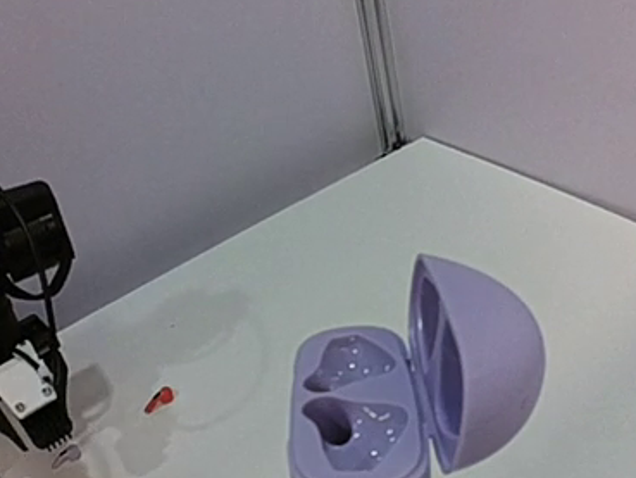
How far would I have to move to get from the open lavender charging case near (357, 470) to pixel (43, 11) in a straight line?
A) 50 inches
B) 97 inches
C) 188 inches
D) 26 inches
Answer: D
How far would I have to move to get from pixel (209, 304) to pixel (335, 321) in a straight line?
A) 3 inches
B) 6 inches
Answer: B
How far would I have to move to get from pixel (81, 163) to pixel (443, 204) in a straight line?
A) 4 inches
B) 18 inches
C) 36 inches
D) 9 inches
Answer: B
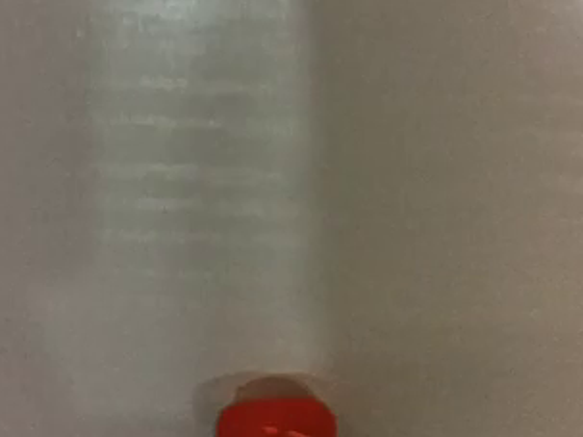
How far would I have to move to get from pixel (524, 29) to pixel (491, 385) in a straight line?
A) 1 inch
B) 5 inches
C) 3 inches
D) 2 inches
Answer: D
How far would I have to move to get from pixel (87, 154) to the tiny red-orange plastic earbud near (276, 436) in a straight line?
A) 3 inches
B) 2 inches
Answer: B
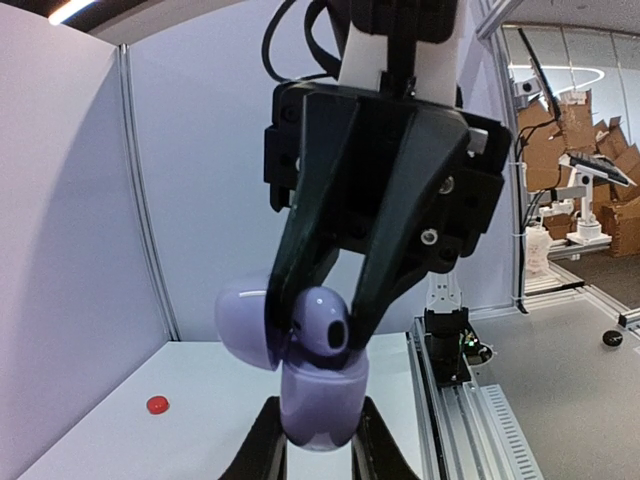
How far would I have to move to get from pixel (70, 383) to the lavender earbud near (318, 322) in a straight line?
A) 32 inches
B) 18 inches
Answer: A
